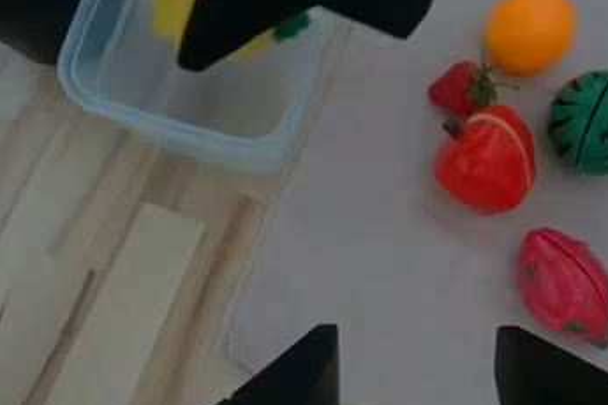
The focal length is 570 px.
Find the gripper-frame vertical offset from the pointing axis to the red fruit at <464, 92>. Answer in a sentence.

Shift 0.031 m up.

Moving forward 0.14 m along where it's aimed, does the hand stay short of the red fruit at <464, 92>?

yes

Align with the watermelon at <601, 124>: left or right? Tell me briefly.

Should be right.

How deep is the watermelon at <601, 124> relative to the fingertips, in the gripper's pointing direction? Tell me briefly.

0.234 m forward.

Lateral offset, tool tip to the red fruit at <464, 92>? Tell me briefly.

Just about 0.048 m to the right.

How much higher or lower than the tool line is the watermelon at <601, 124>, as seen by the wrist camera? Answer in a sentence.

That's 0.017 m up, gripper frame.

